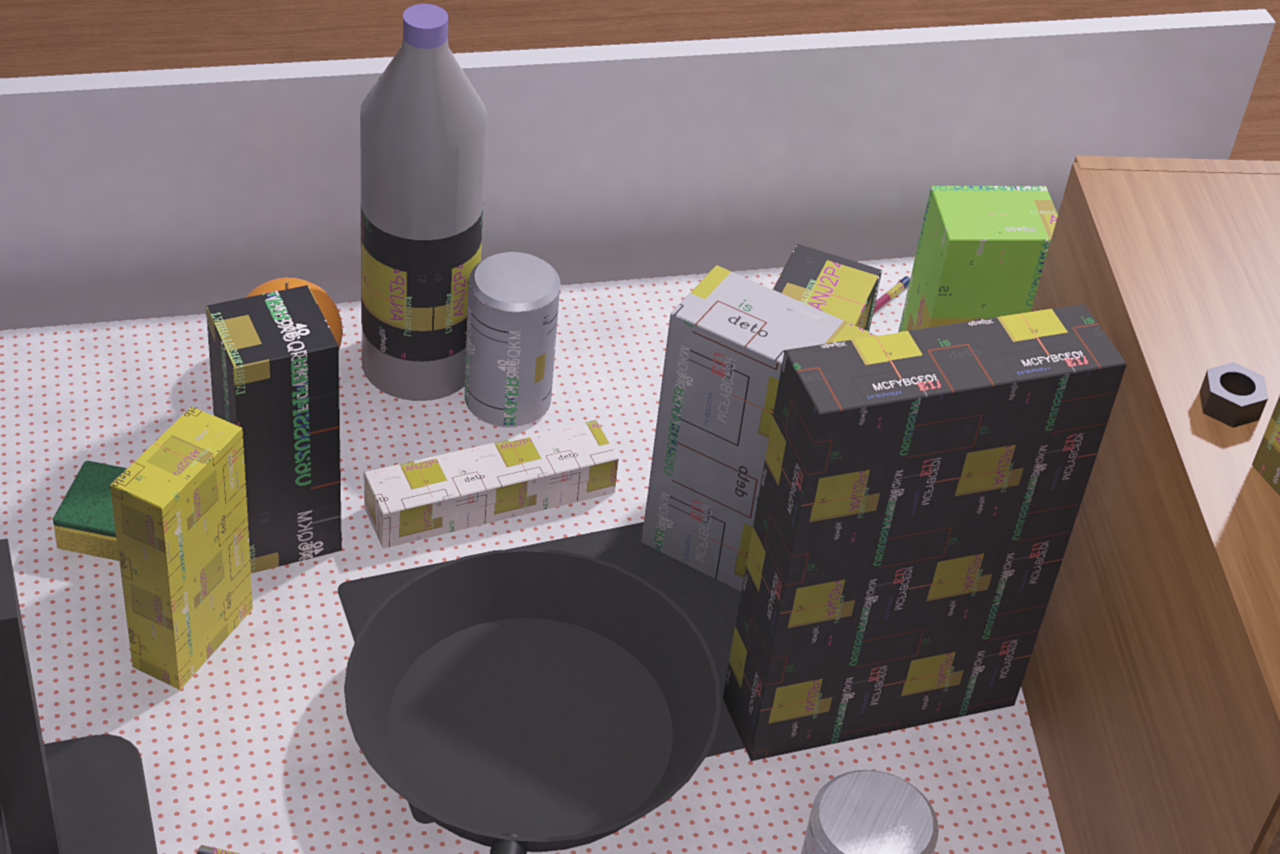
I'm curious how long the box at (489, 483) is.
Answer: 0.18 m
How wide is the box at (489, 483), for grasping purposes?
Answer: 0.06 m
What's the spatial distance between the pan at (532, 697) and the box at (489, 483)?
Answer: 0.17 m
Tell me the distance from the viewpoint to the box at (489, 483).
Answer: 1.48 m
